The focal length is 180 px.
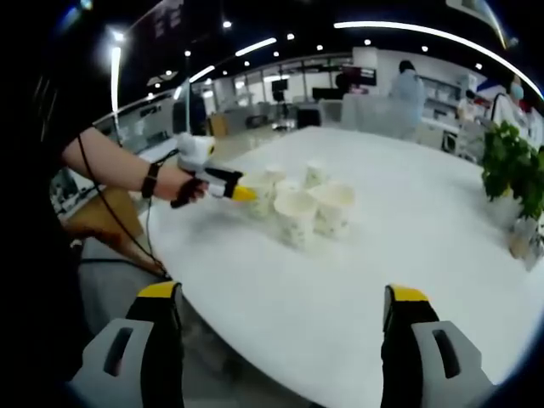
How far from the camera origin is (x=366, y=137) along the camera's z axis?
0.92 meters

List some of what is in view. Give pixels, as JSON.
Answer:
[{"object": "plant", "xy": [510, 166]}]

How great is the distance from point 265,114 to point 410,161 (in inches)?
202.40

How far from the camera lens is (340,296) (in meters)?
0.23

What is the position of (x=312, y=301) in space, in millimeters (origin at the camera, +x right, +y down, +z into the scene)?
(46, 136, 233)

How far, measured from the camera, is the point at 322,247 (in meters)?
0.32

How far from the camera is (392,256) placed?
0.889 feet

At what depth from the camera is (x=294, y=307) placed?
0.752ft

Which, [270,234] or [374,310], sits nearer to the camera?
[374,310]

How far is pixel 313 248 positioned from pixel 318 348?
17.9 cm

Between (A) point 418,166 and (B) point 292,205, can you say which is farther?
(A) point 418,166

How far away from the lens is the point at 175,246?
35.6 centimetres

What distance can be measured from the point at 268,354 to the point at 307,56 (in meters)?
6.00

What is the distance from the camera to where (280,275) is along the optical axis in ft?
0.91

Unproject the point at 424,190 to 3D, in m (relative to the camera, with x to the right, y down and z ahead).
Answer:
(0.437, -0.049, 0.420)

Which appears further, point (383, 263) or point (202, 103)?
point (202, 103)

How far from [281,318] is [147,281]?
0.820ft

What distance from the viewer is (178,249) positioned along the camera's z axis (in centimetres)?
34.6
